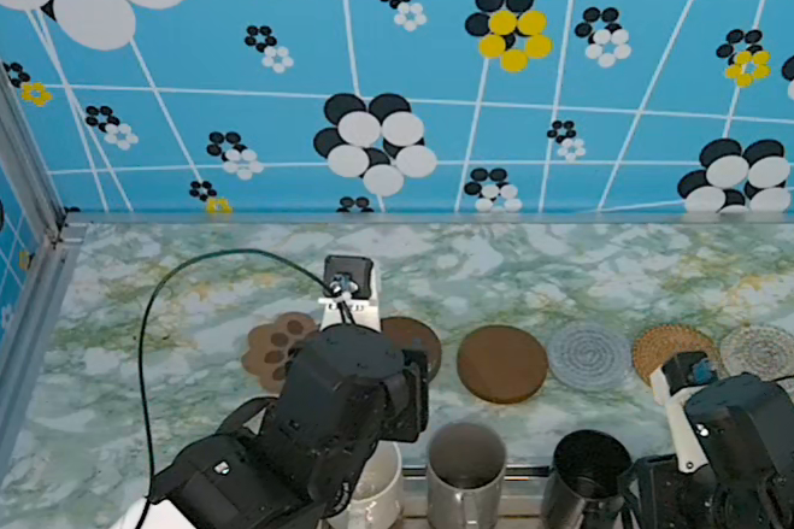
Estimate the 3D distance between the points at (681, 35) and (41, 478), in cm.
89.7
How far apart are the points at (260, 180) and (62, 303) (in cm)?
30.6
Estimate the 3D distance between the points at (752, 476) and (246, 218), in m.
0.832
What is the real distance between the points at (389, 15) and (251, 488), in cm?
68.1
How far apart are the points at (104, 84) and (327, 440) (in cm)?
74.0
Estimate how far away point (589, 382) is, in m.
1.057
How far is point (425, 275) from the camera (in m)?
1.174
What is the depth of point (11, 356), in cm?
114.6
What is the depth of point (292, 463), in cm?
55.1
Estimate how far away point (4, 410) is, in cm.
106.2
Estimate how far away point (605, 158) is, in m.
1.205
